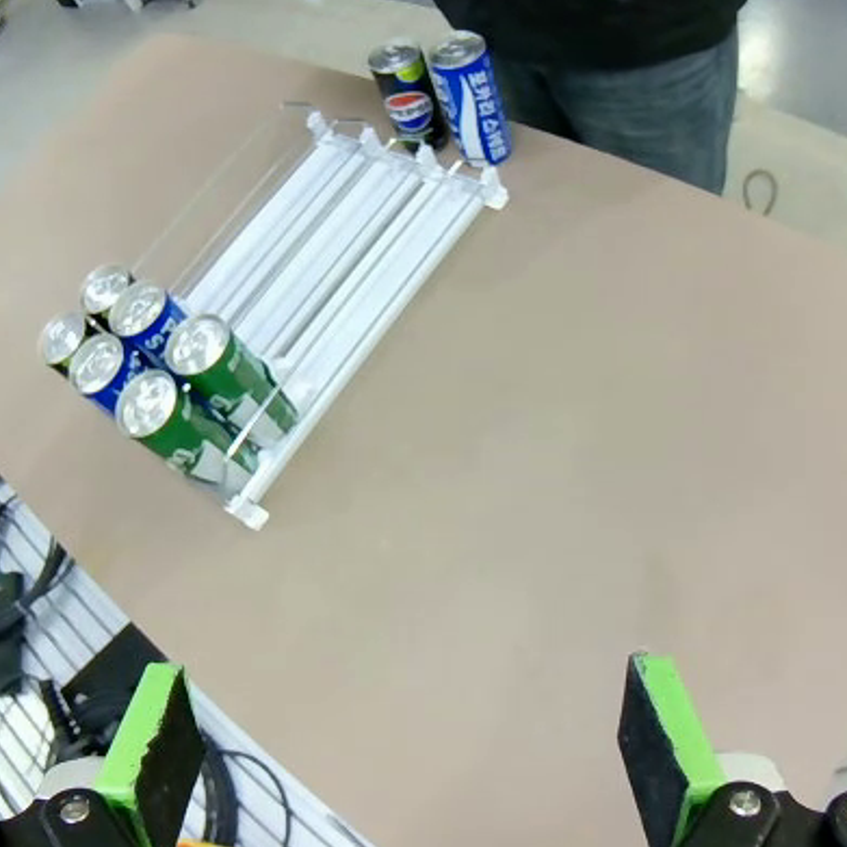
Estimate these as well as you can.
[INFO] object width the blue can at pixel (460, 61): 5.3 cm
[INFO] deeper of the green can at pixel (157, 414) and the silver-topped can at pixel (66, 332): the silver-topped can
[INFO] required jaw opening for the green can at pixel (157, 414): 4.8 cm
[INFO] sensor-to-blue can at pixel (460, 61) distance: 63.0 cm
